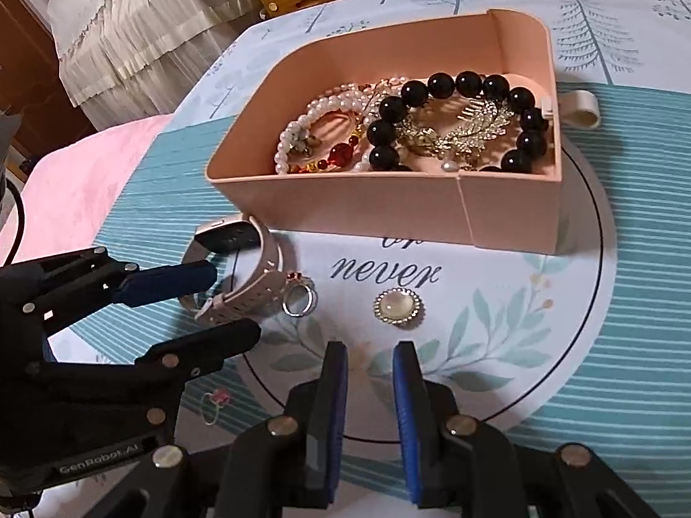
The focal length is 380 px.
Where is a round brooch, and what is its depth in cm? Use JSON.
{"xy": [397, 306], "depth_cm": 16.1}
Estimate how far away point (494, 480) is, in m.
0.06
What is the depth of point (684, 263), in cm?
12.0
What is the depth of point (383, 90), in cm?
22.9
